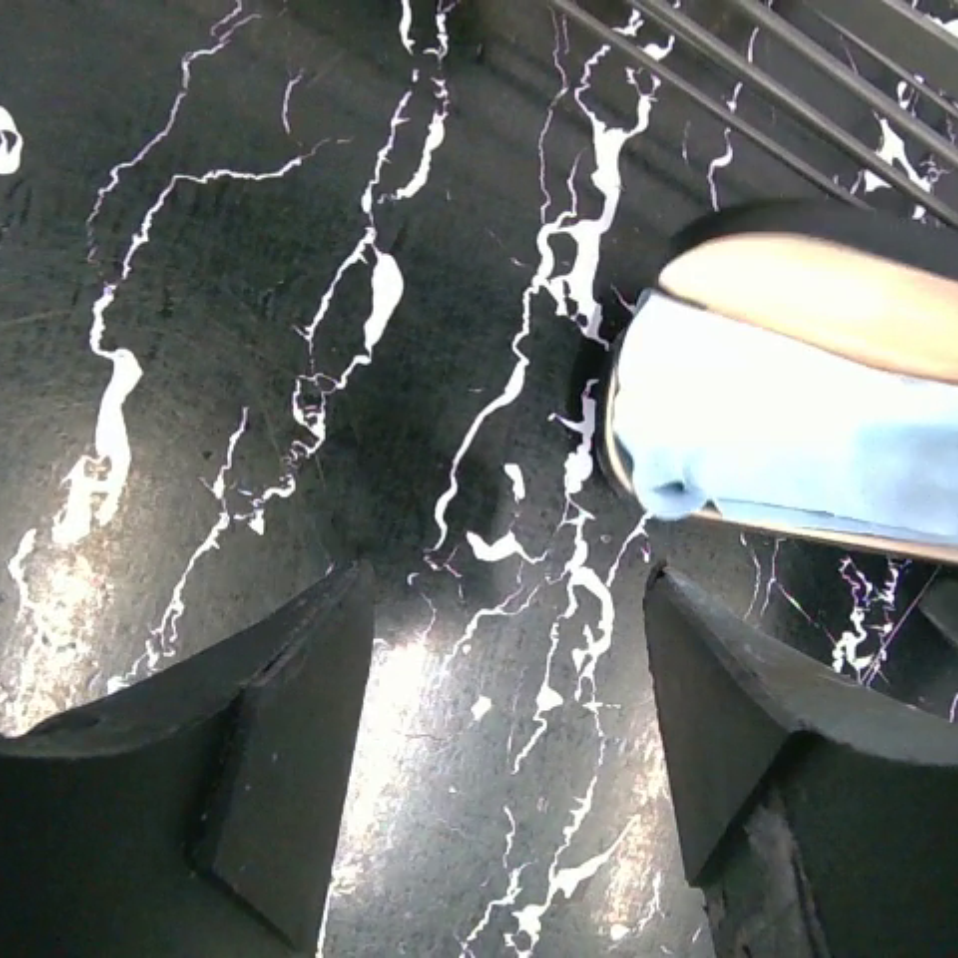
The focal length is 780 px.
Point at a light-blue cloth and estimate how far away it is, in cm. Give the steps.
Position in the image: (751, 424)
Edge pixels: (788, 524), (834, 356)
Span in pixels = √((834 - 788)² + (524 - 356)²) = 174 px
Real span ≈ 5.1 cm
Depth = focal length × real span / span in pixels = 780 × 5.1 / 174 = 22.9 cm
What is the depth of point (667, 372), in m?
0.215
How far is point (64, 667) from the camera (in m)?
0.202
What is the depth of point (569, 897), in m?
0.244
